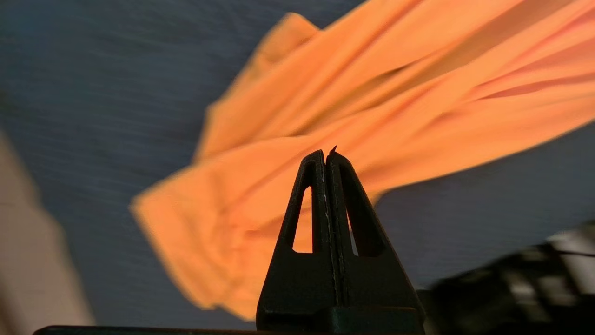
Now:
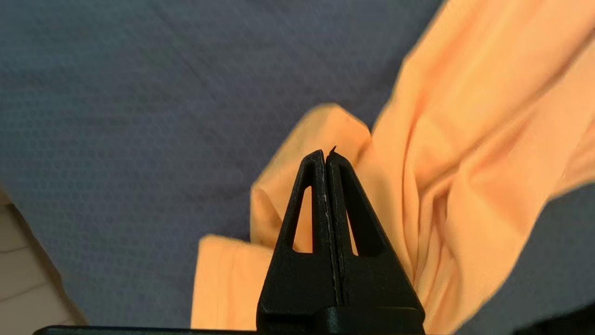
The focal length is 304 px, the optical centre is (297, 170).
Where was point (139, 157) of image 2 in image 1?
[145, 81]
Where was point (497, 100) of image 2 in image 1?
[455, 98]
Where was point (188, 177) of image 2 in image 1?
[192, 110]
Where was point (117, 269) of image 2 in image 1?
[99, 185]
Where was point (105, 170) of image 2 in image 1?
[105, 86]
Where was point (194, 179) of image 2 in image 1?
[198, 112]
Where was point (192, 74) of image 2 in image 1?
[214, 16]
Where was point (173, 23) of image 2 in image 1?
out of view
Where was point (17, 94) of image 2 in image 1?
out of view
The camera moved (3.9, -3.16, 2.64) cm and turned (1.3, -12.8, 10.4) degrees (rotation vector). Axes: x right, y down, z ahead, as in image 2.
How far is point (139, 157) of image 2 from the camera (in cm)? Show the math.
Match in image 1: (145, 81)
Lens distortion: small
Without the rotation = (145, 81) rotated by (-1.3, 12.8, -10.4) degrees = (211, 116)
Disparity in x = 211 - 139 = 72 px
Pixels from centre = 211 - 297 = -86 px
Depth = (focal length * move right - pixels from centre * move ahead) / disparity = (304 * 3.9 - (-86) * 2.64) / 72 = (1185.6 - (-227.04)) / 72 = 1412.64 / 72 = 19.6 cm
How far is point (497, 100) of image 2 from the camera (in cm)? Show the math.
Match in image 1: (455, 98)
Lens distortion: small
Without the rotation = (455, 98) rotated by (-1.3, 12.8, -10.4) degrees = (534, 57)
Disparity in y = 57 - 100 = -43 px
Pixels from centre = 57 - 170 = -113 px
Depth = (focal length * move down - pixels from centre * move ahead) / disparity = (304 * (-3.16) - (-113) * 2.64) / (-43) = (-960.64 - (-298.32)) / (-43) = -662.32 / (-43) = 15.4 cm
